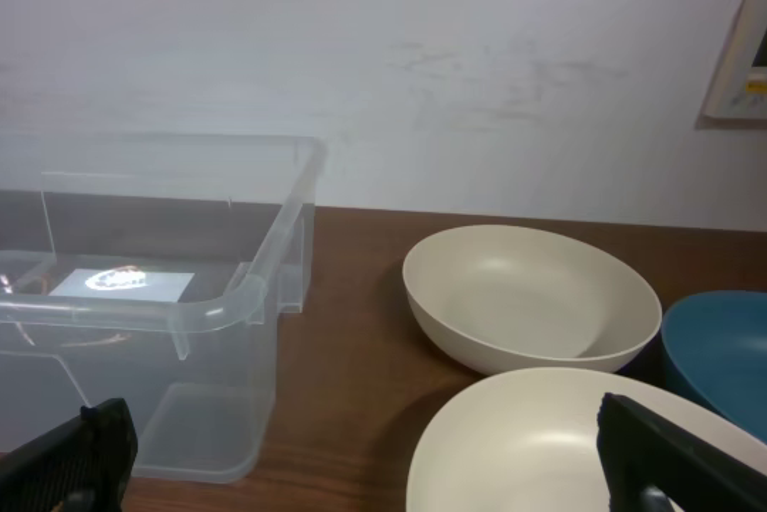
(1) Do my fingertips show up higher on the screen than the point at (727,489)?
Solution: yes
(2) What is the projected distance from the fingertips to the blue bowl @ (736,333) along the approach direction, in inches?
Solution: 9.3
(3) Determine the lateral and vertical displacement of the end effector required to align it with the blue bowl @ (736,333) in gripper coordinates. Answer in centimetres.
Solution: 30.3 to the right; 13.8 down
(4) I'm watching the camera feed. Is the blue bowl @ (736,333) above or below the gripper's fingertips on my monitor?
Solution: above
